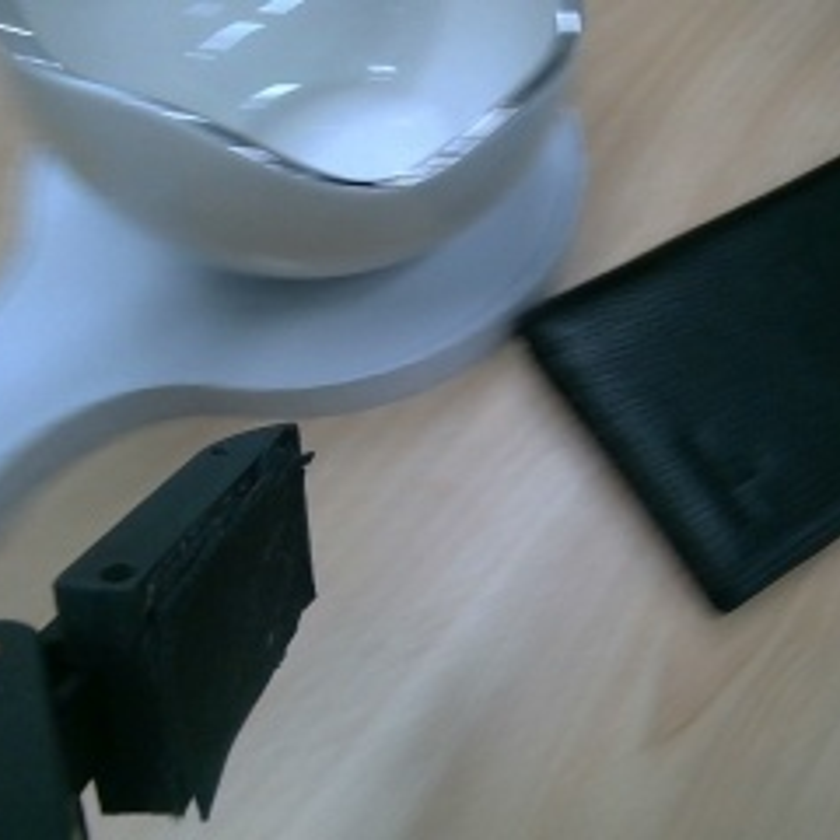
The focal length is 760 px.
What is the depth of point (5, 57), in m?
0.14
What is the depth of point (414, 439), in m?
0.21
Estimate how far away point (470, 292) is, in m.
0.21
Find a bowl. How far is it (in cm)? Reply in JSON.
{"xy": [302, 131], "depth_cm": 23.5}
